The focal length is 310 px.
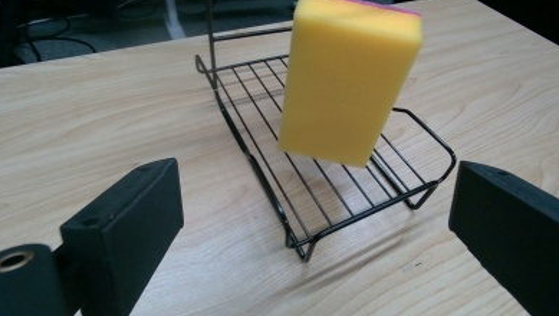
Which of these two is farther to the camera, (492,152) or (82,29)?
(82,29)

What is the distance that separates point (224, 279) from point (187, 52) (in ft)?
0.89

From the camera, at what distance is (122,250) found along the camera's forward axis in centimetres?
6.7

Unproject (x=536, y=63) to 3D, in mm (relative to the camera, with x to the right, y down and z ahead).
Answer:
(369, -135, 436)

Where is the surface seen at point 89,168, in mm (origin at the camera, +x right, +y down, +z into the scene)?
(-155, 9, 257)

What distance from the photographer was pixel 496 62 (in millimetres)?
427

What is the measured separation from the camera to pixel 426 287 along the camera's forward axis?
0.22 m

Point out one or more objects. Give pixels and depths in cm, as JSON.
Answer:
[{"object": "rack", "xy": [296, 191], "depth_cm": 26.2}, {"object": "sponge", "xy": [348, 75], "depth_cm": 17.8}]

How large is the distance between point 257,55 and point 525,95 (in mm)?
339

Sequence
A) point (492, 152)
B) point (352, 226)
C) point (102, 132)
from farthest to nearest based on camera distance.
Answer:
point (492, 152)
point (102, 132)
point (352, 226)

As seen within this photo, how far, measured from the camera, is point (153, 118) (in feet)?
0.98

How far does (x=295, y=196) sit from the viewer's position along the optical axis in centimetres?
25.9

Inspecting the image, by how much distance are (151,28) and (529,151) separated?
1.68m

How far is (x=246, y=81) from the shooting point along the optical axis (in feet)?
1.14

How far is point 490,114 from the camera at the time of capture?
0.35 meters

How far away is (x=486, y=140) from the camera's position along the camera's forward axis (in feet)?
1.07

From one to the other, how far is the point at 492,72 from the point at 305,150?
1.109 ft

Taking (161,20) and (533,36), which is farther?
(161,20)
